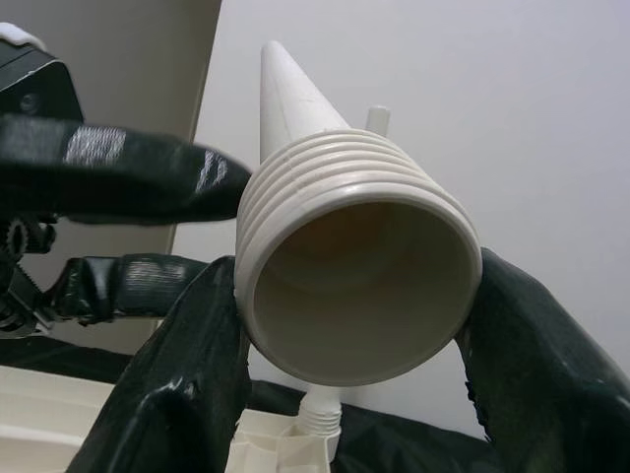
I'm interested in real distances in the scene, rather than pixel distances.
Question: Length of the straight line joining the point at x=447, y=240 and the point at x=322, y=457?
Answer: approx. 17.2in

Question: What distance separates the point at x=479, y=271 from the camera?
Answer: approx. 2.9in

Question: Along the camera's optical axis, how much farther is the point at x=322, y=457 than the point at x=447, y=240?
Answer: approx. 14.2in

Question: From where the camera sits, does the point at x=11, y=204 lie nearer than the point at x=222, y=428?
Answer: no

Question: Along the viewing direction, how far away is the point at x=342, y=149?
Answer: approx. 3.0in

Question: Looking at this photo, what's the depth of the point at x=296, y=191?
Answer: approx. 2.7in

